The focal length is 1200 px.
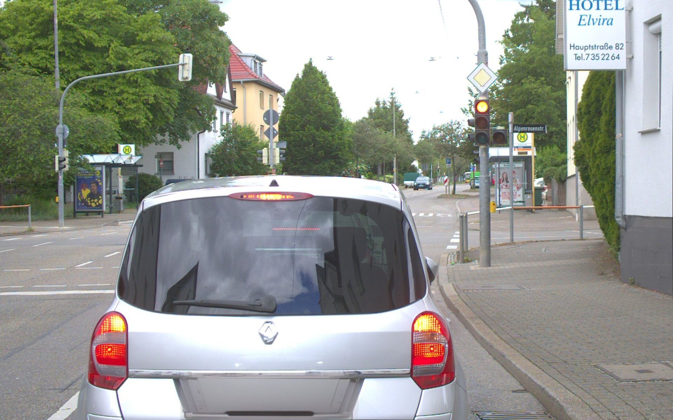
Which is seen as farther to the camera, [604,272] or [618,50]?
[604,272]

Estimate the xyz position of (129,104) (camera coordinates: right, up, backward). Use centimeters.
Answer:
(-1046, 514, -6151)

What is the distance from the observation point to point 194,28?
7377 cm

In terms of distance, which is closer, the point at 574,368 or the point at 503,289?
the point at 574,368

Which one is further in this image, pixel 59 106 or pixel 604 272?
pixel 59 106

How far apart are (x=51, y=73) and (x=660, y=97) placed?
52.2m

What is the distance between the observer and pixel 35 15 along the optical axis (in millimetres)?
65033

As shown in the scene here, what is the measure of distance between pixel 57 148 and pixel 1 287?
3074 centimetres

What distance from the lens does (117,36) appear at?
63251 millimetres

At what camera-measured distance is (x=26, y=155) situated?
4889 centimetres

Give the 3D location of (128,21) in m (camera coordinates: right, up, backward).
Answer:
(-10.88, 9.72, -63.59)

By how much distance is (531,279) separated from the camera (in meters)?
18.8

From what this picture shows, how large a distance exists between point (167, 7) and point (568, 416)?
67.7 m

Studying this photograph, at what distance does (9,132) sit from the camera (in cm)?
4902

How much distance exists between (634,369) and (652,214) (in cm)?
669

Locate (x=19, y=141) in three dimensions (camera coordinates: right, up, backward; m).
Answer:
(-12.73, 2.60, -48.54)

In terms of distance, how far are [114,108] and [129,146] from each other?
4317 mm

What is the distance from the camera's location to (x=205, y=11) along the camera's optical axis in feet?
226

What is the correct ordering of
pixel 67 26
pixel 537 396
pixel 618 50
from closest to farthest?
pixel 537 396
pixel 618 50
pixel 67 26

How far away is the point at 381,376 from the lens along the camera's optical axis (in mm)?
4770

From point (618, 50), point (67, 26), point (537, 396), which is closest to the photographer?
point (537, 396)

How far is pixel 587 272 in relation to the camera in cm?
1931

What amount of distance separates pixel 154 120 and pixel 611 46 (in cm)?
4740
